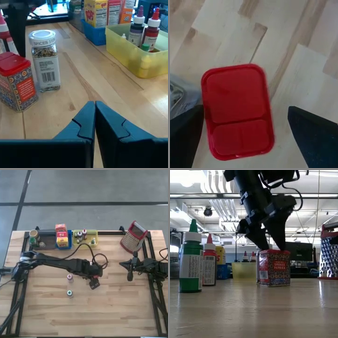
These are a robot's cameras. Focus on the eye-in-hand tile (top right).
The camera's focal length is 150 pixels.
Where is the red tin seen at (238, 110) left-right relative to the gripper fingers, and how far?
Compared with the fingertips, the red tin seen at (238, 110) sits off to the side by 7 mm to the left.
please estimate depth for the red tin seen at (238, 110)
The scene depth at the red tin seen at (238, 110) is 105 mm.
